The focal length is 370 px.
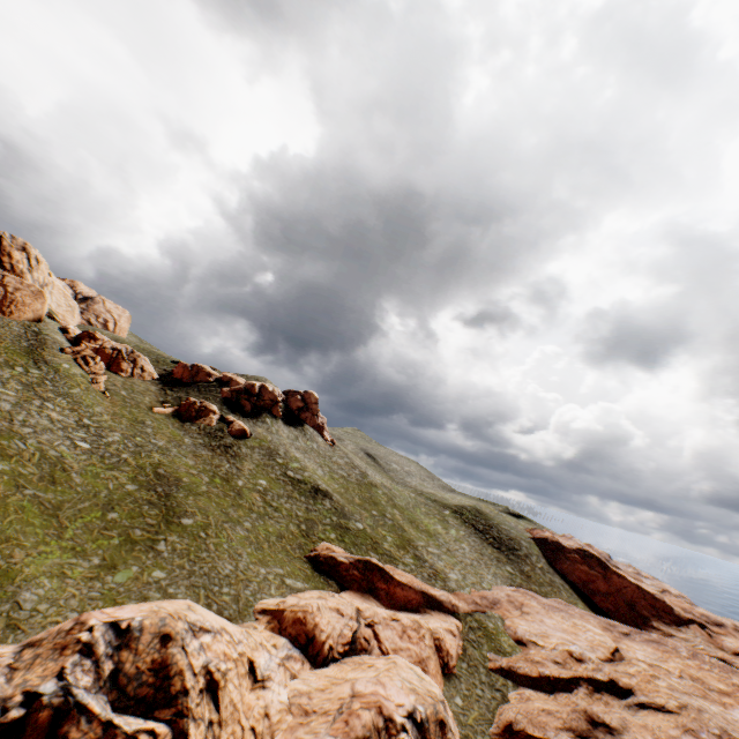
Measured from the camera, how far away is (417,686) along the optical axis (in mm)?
24078

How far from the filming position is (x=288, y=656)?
26469 millimetres

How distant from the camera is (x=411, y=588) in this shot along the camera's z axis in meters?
39.6

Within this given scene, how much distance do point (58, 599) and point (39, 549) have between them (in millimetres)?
4769

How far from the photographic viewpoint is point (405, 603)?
128ft

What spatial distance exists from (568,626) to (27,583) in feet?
180

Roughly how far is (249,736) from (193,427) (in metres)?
42.6

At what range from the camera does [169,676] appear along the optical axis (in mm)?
17688

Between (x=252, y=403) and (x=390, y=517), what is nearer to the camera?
(x=390, y=517)

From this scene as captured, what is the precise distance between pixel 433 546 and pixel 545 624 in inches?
640

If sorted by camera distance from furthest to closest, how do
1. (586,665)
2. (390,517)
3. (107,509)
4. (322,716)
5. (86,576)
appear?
1. (390,517)
2. (586,665)
3. (107,509)
4. (86,576)
5. (322,716)

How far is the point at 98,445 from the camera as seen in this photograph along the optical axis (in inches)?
1620

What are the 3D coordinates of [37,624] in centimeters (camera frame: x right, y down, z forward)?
(-1974, 1514, 2197)

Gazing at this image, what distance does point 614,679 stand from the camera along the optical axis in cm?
3516

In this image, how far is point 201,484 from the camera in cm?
4331

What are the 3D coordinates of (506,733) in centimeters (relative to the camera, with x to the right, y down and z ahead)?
(1072, 2853, 2894)

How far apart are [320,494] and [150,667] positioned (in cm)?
3630

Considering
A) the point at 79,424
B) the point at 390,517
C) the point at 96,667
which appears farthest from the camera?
the point at 390,517

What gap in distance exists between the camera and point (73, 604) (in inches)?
945

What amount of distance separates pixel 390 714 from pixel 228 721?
8.91 metres

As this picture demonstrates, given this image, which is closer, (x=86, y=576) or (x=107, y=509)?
(x=86, y=576)

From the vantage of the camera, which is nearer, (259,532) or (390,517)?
(259,532)

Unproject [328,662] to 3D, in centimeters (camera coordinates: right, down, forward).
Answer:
(-303, 2164, 2731)
